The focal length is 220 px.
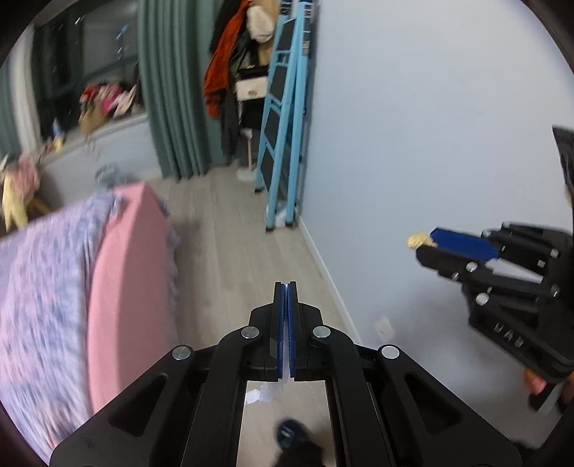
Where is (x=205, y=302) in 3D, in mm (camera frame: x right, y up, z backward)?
(-380, -323, -964)

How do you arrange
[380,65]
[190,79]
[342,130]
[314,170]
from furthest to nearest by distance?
[190,79] → [314,170] → [342,130] → [380,65]

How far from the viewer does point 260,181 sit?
4.887ft

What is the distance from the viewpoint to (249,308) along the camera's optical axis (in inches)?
37.93

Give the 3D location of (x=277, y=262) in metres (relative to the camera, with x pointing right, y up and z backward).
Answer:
(-0.041, -0.143, -1.149)

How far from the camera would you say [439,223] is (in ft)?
1.235

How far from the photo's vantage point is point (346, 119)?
61.2 cm

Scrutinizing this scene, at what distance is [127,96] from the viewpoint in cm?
123.3

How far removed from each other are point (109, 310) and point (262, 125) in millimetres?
1182

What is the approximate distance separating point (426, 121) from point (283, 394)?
984 mm

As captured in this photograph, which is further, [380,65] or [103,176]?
[103,176]

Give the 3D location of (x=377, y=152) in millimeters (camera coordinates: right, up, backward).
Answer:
(249, 219, -523)

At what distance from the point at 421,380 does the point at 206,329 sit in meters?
0.988

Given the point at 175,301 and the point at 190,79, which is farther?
the point at 190,79

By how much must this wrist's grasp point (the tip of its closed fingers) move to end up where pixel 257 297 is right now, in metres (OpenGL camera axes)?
(-0.131, -0.263, -0.873)

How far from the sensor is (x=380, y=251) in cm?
61.4

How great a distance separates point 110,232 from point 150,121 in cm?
108.5

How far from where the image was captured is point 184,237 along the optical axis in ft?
4.033

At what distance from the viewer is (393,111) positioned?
1.368 feet

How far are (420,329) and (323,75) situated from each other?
0.886 meters

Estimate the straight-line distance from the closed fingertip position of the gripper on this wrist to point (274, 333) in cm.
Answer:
4.9

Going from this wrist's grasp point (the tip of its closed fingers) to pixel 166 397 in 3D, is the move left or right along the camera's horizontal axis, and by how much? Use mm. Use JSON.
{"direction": "left", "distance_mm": 35}

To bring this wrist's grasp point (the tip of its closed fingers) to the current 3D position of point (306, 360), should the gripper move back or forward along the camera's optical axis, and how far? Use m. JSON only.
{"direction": "back", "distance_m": 0.061}

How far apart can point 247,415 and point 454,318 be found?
0.784 meters

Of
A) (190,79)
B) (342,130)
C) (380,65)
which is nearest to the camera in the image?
(380,65)

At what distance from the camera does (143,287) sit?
0.638 metres
